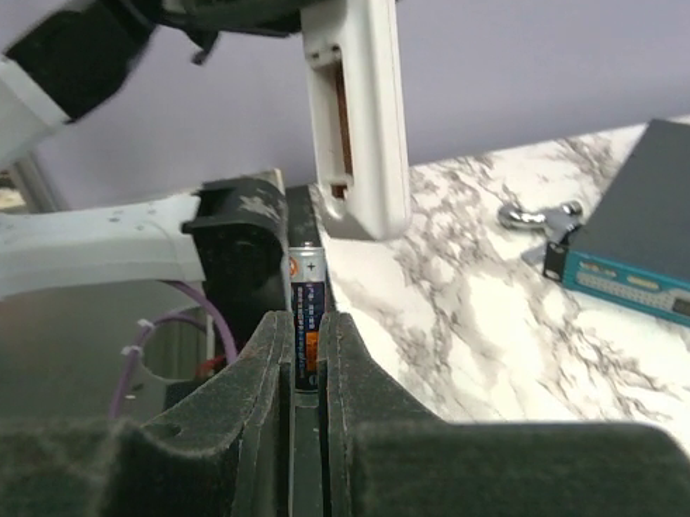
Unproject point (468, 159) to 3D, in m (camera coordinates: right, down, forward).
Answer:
(0.160, -0.128, 0.717)

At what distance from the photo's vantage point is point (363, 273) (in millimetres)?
563

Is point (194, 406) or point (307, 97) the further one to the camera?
point (307, 97)

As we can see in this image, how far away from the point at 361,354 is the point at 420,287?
17.09 inches

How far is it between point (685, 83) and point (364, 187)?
0.757m

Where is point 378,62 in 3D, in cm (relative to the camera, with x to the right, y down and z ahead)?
(1.2, -7.3, 20.4)

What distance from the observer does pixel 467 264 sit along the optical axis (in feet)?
1.821

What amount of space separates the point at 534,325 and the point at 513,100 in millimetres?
372

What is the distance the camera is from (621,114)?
2.549 feet

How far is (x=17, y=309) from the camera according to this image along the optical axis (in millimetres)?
577

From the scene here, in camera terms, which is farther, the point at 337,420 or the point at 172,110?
the point at 172,110

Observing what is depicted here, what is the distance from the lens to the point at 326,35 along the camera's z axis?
0.213 m

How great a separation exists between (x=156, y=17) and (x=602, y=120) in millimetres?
657

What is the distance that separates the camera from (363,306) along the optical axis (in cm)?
52.6

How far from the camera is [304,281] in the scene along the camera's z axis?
145 mm

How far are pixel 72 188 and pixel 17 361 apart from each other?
0.898ft

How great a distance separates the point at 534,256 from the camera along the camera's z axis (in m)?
0.548

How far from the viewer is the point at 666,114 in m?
0.792

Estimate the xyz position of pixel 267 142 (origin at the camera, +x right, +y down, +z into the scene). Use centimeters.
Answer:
(-10.2, -15.2, 72.1)

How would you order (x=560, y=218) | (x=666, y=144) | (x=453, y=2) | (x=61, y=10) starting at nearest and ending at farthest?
(x=61, y=10) → (x=560, y=218) → (x=666, y=144) → (x=453, y=2)

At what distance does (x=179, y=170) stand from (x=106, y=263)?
316 millimetres

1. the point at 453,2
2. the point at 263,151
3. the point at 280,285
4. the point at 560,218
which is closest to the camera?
the point at 280,285

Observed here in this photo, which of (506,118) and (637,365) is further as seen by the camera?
(506,118)
